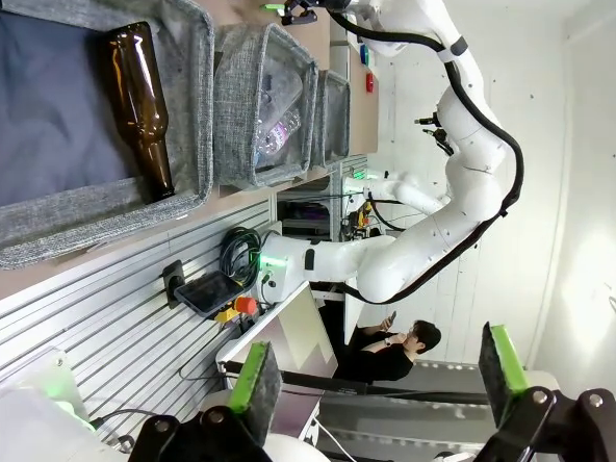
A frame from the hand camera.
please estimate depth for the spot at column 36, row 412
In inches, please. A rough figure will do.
13 in.

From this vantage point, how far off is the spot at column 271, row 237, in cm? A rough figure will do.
107 cm.

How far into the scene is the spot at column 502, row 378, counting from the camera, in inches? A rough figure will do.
4 in.

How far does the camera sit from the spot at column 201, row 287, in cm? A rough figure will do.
66 cm.

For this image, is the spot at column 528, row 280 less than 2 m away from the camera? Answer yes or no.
No.

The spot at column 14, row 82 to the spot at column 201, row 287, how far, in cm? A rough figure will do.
50 cm.

